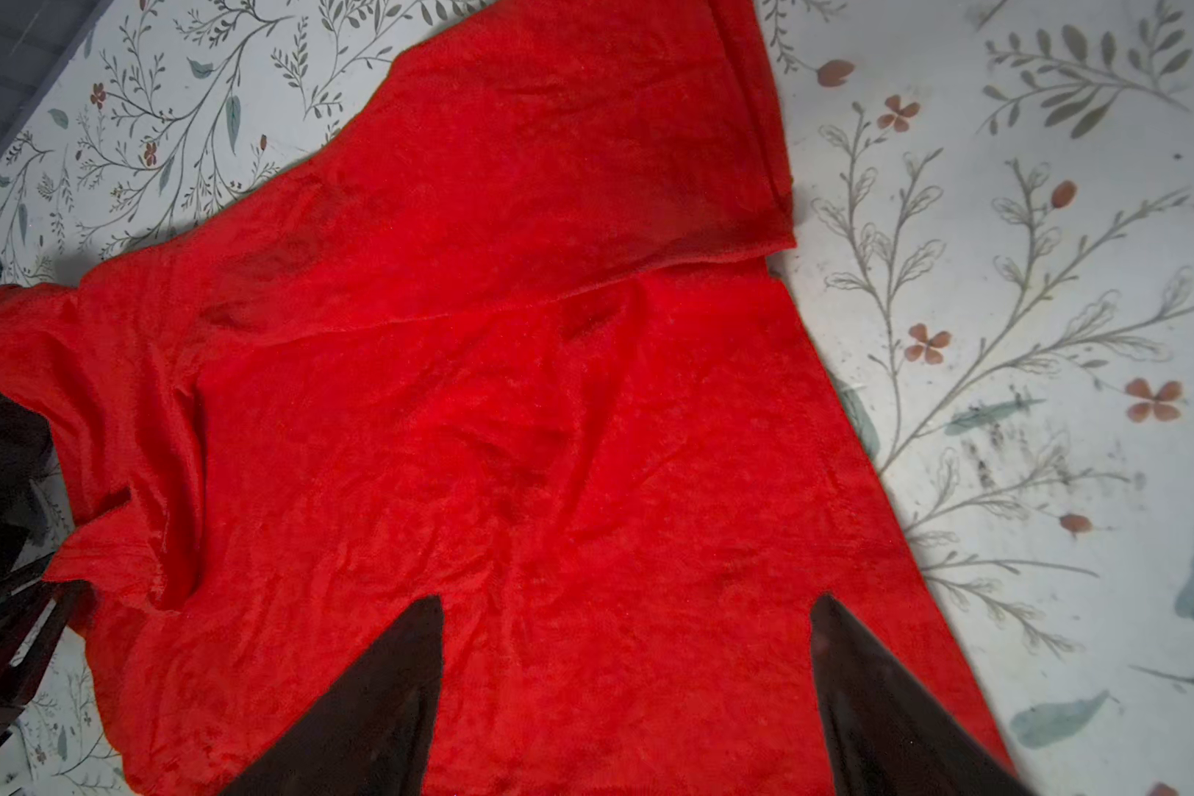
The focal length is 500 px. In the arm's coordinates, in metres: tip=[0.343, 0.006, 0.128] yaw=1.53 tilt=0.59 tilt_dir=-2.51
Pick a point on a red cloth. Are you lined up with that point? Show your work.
Red cloth: pixel (468, 377)
Where the gripper would land: (729, 471)
Error right in the picture ≈ -0.128 m
Error up in the picture ≈ 0.032 m
Picture right, in the arm's axes = (cos(yaw), sin(yaw)) = (cos(1.53), sin(1.53)) = (0.041, 0.999)
Picture up, in the arm's axes = (-sin(yaw), cos(yaw)) = (-0.999, 0.041)
Move = error right × picture right + error up × picture up = -0.128 × (0.041, 0.999) + 0.032 × (-0.999, 0.041) = (-0.037, -0.127) m
Goal = tip + move = (0.343, 0.006) + (-0.037, -0.127) = (0.306, -0.121) m
Length of the move = √((-0.037)² + (-0.127)²) = 0.132 m
Lined up (within 0.02 m)? 0.132 ≥ 0.02, so no
